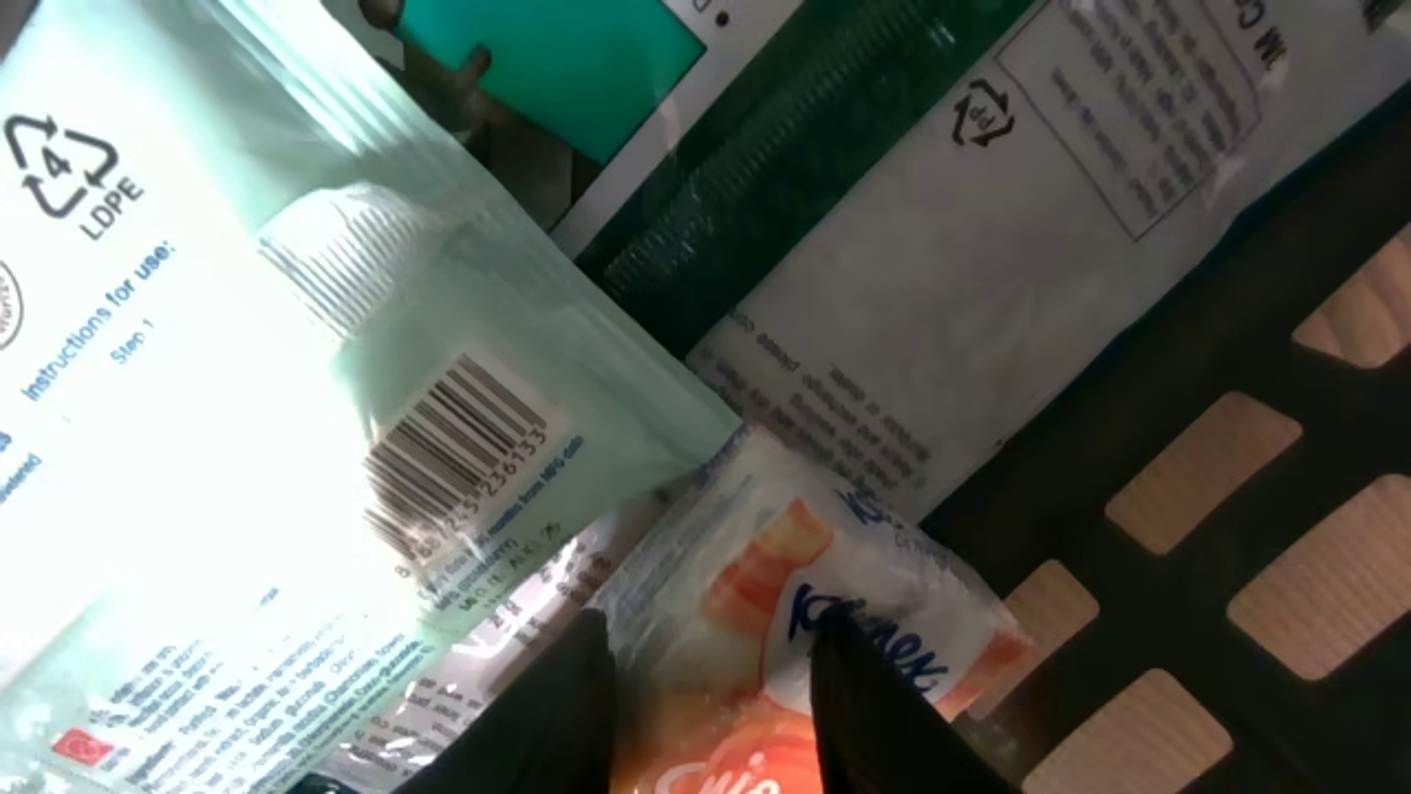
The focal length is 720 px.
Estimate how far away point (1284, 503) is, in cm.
9.4
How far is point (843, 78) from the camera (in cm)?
8.8
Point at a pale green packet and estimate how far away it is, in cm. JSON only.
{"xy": [248, 433], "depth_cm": 8.0}
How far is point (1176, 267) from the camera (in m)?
0.106
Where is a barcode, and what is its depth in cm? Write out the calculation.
Pixel: (453, 453)
Edge pixels: (378, 531), (511, 391)
Size in the image = √((511 − 378)² + (531 − 391)²) = 193 px
True size ≈ 2.3 cm
Distance from the camera = focal length × true size / size in the image = 720 × 2.3 / 193 = 8.6 cm
